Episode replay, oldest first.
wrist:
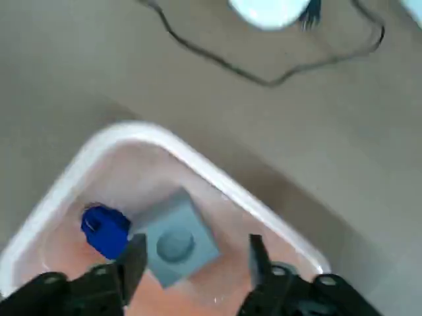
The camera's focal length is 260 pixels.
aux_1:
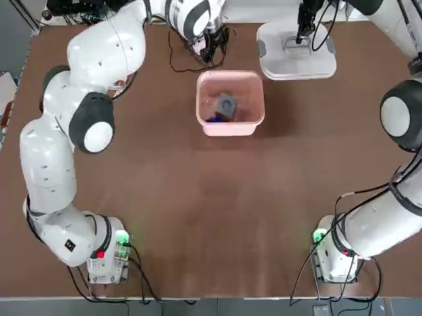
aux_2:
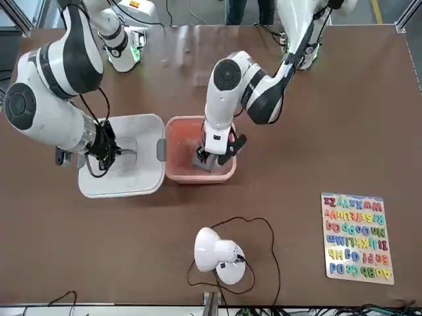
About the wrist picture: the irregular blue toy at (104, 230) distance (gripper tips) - 235 millimeters
